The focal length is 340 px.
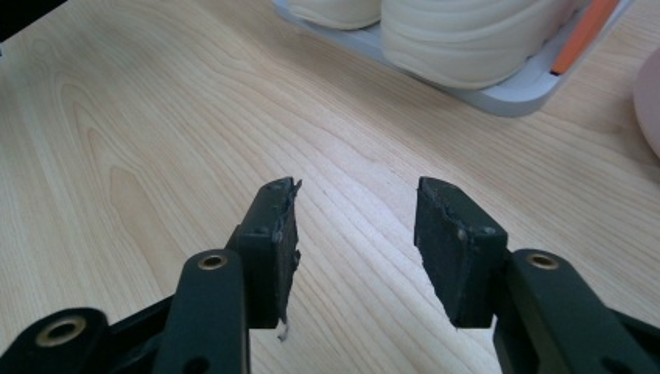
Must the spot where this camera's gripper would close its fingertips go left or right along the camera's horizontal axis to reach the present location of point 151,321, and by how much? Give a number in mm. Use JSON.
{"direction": "left", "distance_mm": 43}

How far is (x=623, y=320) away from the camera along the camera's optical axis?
0.060 m

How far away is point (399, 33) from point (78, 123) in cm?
27.6

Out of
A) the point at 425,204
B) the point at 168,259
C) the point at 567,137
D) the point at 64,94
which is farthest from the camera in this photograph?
the point at 64,94

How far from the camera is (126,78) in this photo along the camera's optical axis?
0.305m

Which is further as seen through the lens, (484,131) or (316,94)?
(316,94)

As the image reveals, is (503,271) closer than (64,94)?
Yes

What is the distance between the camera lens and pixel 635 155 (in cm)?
16.6

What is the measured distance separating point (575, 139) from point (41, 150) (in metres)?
0.387

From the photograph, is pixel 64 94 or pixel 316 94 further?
pixel 64 94

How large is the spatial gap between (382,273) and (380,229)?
23 millimetres

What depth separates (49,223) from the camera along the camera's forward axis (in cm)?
23.8

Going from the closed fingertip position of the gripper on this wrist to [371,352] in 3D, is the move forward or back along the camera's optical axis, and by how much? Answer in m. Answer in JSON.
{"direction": "forward", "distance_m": 0.038}

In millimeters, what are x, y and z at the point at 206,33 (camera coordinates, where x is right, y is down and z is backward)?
(-113, -141, -310)

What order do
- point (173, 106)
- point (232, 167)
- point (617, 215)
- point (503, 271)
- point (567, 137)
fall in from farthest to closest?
point (173, 106)
point (232, 167)
point (567, 137)
point (617, 215)
point (503, 271)

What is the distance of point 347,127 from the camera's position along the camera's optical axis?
8.56 inches

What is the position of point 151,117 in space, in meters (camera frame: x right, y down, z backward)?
(-0.142, -0.055, -0.269)

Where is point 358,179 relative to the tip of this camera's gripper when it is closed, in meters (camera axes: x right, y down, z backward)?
(0.008, -0.010, -0.084)

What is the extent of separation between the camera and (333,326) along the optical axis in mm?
160

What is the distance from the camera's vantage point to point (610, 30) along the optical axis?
20.7 centimetres

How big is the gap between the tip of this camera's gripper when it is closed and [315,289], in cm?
7.5

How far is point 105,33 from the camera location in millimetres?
357

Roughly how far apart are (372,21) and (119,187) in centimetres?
21.5

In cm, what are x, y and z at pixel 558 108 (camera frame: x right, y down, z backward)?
(12.9, -4.4, -18.9)

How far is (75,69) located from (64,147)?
10.8 centimetres

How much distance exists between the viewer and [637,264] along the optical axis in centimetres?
14.4

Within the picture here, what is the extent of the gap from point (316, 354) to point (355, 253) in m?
0.051
